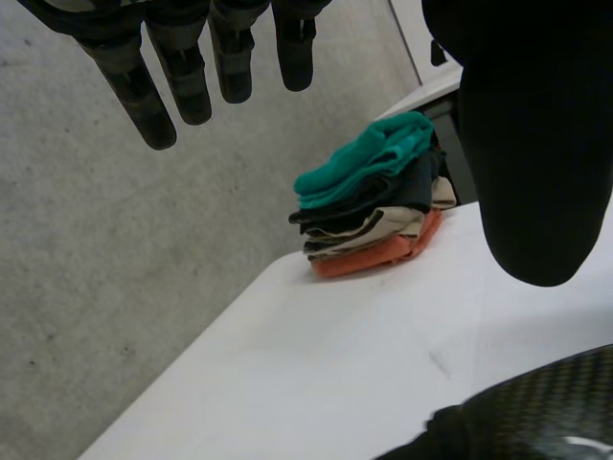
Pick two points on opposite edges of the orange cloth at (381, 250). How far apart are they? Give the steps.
Actual size ≈ 21.8 cm
Edge pixels: (323, 276), (437, 227)
Size in pixels = √((437 - 323)² + (276 - 227)²) = 124 px
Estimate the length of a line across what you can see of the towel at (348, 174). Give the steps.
Actual size ≈ 25.5 cm
Edge pixels: (303, 208), (426, 118)
Size in pixels = √((426 - 303)² + (208 - 118)²) = 152 px
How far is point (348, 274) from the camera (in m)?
0.671
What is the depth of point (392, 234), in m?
0.580
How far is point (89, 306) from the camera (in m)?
0.607
